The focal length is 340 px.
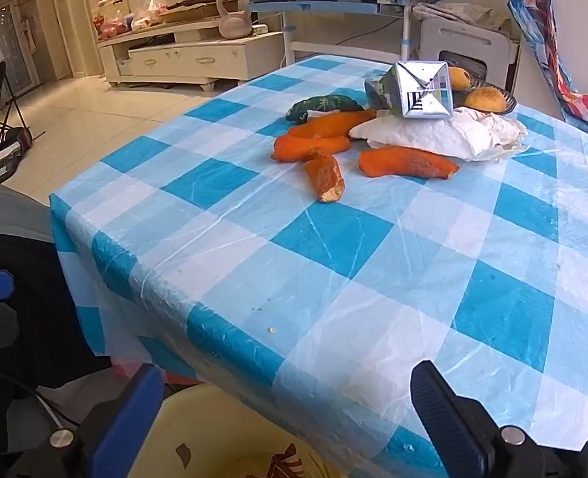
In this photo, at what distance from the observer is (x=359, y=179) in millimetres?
241

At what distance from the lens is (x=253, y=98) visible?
38.1cm

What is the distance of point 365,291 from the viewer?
0.16 metres

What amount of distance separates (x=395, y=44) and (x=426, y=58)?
260 millimetres

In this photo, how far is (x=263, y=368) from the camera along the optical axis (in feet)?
0.45

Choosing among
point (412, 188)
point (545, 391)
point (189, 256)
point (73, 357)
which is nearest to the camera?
point (545, 391)

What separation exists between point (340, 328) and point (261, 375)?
4.1cm

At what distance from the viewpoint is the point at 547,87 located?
85.2cm

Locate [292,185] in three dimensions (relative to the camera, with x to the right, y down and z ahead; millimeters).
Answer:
(-1, -37, 237)

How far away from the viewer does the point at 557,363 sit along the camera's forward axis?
120mm

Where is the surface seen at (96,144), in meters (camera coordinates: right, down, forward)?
(-0.961, -0.489, 1.431)

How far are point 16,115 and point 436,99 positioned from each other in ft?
10.94

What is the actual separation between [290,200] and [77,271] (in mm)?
209

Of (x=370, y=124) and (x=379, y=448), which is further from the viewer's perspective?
(x=370, y=124)

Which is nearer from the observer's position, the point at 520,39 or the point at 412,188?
the point at 412,188

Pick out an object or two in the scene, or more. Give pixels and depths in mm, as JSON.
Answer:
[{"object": "green peel", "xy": [323, 105], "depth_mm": 285}, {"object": "milk carton", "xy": [422, 91], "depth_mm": 221}, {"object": "blue checked tablecloth", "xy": [397, 260], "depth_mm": 178}, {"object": "crumpled white tissue", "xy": [447, 130], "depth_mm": 229}]

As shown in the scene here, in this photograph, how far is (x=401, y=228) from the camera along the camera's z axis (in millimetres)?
199

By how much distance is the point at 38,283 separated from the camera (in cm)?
26.4
